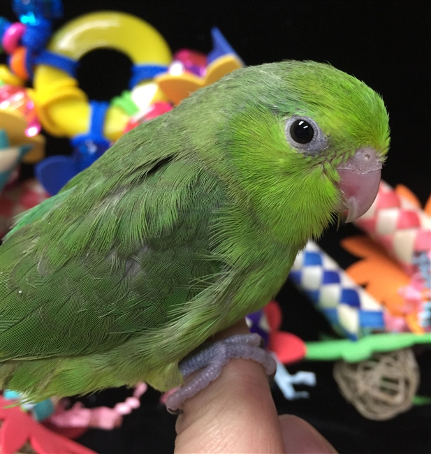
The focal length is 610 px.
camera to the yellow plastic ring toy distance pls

8.6 in

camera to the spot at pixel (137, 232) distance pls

6.4 in

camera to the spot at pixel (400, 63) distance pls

9.6 in

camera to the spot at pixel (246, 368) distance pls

7.1 in

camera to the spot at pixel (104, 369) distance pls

6.7 in

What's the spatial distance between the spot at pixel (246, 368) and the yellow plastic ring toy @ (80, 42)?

5.0 in

